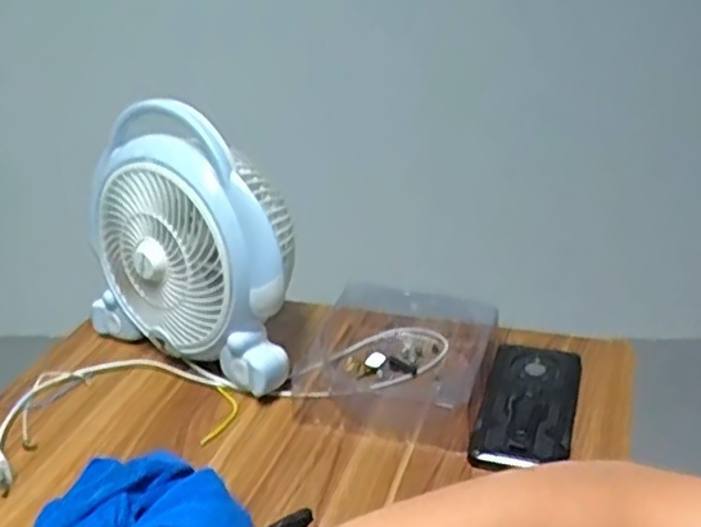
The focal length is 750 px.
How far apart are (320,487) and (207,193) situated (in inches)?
11.06

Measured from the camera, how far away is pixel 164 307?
2.483 ft

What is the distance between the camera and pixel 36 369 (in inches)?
32.84

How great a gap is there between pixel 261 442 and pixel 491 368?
0.242 metres

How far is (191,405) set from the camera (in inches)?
29.27

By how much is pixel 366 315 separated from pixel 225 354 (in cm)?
17.8

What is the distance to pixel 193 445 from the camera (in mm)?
675

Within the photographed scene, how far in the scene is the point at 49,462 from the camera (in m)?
0.666

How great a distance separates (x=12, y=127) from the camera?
1.862m

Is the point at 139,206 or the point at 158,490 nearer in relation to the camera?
the point at 158,490

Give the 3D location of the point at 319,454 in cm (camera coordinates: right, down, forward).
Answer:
(-2.8, 16.7, 65.7)

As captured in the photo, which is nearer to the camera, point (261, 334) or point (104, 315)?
point (261, 334)

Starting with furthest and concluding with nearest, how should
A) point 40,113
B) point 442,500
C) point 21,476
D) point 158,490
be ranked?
point 40,113, point 21,476, point 158,490, point 442,500

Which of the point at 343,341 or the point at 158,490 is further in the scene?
the point at 343,341

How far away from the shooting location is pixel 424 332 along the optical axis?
0.799m

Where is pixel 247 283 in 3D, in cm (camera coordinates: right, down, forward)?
(-9.5, 1.8, 69.0)

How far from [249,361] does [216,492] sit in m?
0.175

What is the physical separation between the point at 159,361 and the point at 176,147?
23.2 centimetres

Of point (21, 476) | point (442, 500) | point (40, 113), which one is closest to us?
point (442, 500)

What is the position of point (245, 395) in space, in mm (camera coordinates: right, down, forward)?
(-102, 129, 732)

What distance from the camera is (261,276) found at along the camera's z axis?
2.247ft

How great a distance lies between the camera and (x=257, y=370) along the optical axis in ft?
2.305

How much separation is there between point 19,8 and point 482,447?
5.085ft
